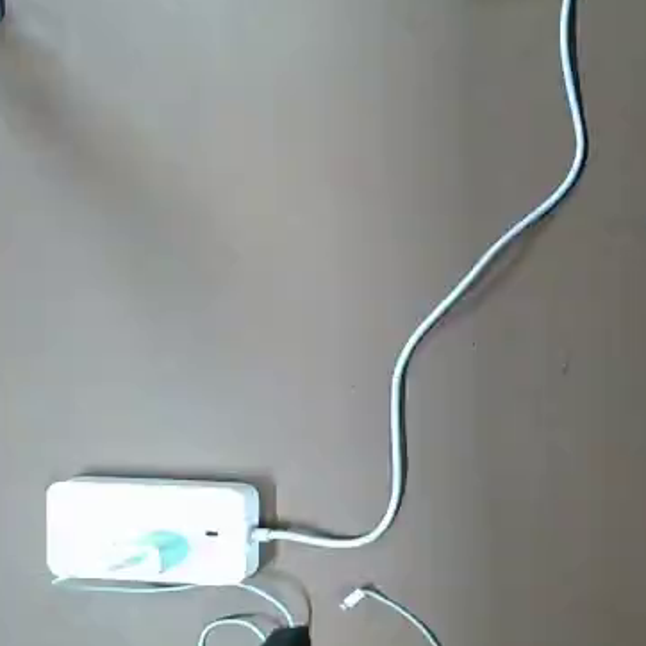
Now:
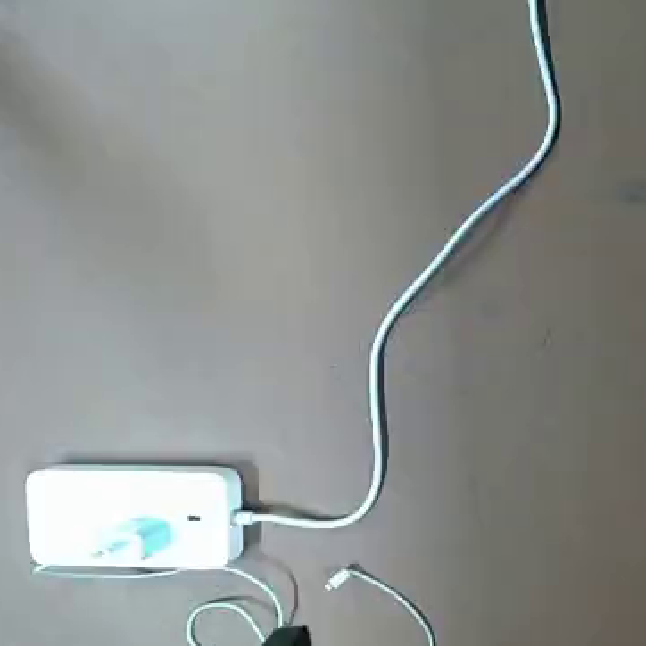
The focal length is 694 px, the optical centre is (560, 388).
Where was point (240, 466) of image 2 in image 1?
[258, 483]
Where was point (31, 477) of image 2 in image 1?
[51, 488]
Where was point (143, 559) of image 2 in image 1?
[160, 573]
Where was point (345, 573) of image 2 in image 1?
[360, 593]
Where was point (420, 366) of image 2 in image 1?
[441, 388]
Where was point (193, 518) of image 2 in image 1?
[211, 533]
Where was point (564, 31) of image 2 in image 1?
[593, 65]
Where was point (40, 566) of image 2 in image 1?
[57, 578]
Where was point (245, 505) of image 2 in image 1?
[262, 522]
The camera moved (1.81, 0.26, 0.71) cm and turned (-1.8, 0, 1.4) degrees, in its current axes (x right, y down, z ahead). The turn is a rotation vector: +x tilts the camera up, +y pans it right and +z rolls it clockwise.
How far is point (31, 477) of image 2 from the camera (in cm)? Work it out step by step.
Match in image 1: (51, 488)
Lens distortion: too large to triangulate
Depth by eye ≈ 61.0 cm
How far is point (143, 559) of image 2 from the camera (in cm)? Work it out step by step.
Match in image 1: (160, 573)
Lens distortion: small
Without the rotation = (160, 573) rotated by (1.8, 0, -1.4) degrees = (168, 559)
Disparity in x = 168 - 143 = 25 px
Pixels from centre = 168 - 560 = -392 px
Depth = (focal length × move right - pixels from centre × move ahead) / disparity = (694 × 1.81 - (-392) × 0.71) / 25 = (1256.14 - (-278.32)) / 25 = 1534.46 / 25 = 61.4 cm
